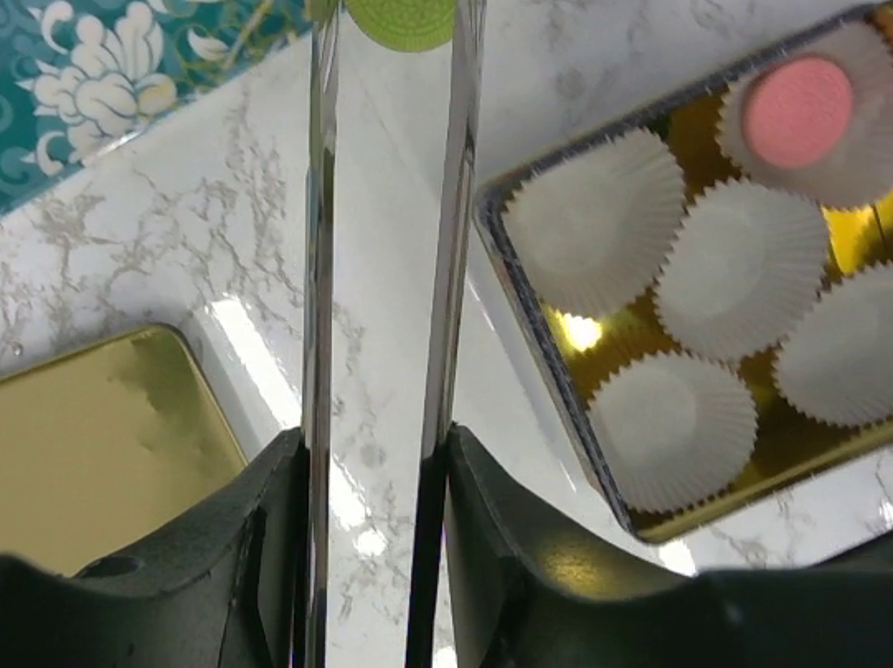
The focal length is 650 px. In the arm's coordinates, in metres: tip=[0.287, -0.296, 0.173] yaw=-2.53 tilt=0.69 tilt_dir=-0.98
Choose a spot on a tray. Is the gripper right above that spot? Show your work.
Tray: at (798, 447)
Going straight down, the gripper lands at: (373, 335)
Offset right in the picture ≈ 0.191 m
Offset up in the picture ≈ -0.048 m
Picture right, in the arm's axes = (cos(yaw), sin(yaw)) = (cos(-2.53), sin(-2.53)) = (-0.819, -0.574)
Picture up, in the arm's axes = (-sin(yaw), cos(yaw)) = (0.574, -0.819)
Move = offset right × picture right + offset up × picture up = 0.191 × (-0.819, -0.574) + (-0.048) × (0.574, -0.819) = (-0.184, -0.070) m
Target = tip + move = (0.287, -0.296) + (-0.184, -0.070) = (0.103, -0.366) m
Distance to move = √((-0.184)² + (-0.070)²) = 0.197 m
Lined up (within 0.02 m)? 0.197 ≥ 0.02, so no
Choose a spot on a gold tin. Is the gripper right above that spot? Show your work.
Gold tin: at (61, 461)
Going straight down, the gripper lands at: (373, 335)
Offset right in the picture ≈ -0.154 m
Offset up in the picture ≈ -0.061 m
Picture right, in the arm's axes = (cos(yaw), sin(yaw)) = (cos(-2.53), sin(-2.53)) = (-0.819, -0.574)
Picture up, in the arm's axes = (-sin(yaw), cos(yaw)) = (0.574, -0.819)
Move = offset right × picture right + offset up × picture up = -0.154 × (-0.819, -0.574) + (-0.061) × (0.574, -0.819) = (0.091, 0.138) m
Target = tip + move = (0.287, -0.296) + (0.091, 0.138) = (0.378, -0.158) m
Distance to move = √(0.091² + 0.138²) = 0.165 m
Lined up (within 0.02 m)? 0.165 ≥ 0.02, so no
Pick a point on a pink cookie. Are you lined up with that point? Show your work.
Pink cookie: at (798, 109)
Going straight down, the gripper lands at: (373, 335)
Offset right in the picture ≈ 0.182 m
Offset up in the picture ≈ 0.099 m
Picture right, in the arm's axes = (cos(yaw), sin(yaw)) = (cos(-2.53), sin(-2.53)) = (-0.819, -0.574)
Picture up, in the arm's axes = (-sin(yaw), cos(yaw)) = (0.574, -0.819)
Move = offset right × picture right + offset up × picture up = 0.182 × (-0.819, -0.574) + 0.099 × (0.574, -0.819) = (-0.092, -0.186) m
Target = tip + move = (0.287, -0.296) + (-0.092, -0.186) = (0.195, -0.482) m
Distance to move = √((-0.092)² + (-0.186)²) = 0.208 m
Lined up (within 0.02 m)? 0.208 ≥ 0.02, so no
